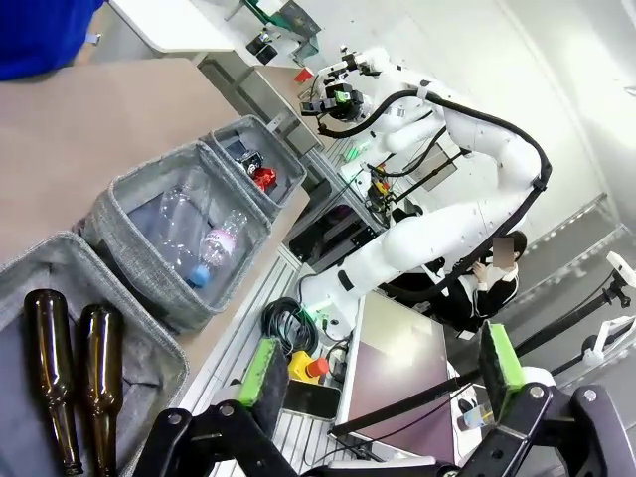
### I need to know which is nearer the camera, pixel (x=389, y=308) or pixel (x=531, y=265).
pixel (x=389, y=308)

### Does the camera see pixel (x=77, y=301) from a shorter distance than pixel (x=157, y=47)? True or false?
true

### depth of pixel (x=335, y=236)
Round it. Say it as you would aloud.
two hundred thirty-nine centimetres

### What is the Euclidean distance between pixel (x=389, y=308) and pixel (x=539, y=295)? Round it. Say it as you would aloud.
two hundred seventy-two centimetres

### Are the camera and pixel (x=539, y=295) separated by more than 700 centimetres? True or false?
false

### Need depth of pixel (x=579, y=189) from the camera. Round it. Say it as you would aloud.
three hundred two centimetres

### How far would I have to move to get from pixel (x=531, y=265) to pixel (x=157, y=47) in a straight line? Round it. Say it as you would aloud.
three hundred seventy-eight centimetres

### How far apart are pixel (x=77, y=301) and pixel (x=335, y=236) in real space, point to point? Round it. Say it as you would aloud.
two hundred seven centimetres

